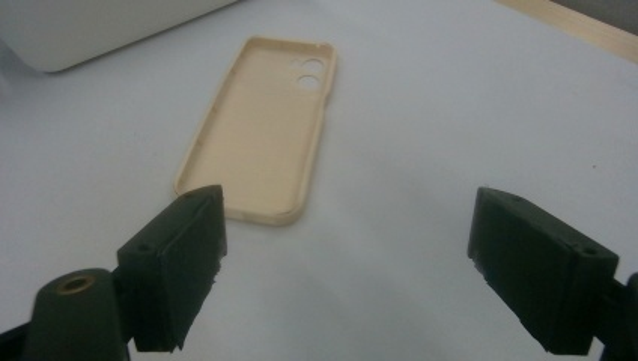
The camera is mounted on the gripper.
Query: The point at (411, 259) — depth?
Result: 18.6 centimetres
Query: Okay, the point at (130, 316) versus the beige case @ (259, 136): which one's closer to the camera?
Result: the point at (130, 316)
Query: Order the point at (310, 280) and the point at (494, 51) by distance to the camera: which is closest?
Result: the point at (310, 280)
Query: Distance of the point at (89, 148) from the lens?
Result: 22.3 centimetres
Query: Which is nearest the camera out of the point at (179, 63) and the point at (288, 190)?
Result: the point at (288, 190)
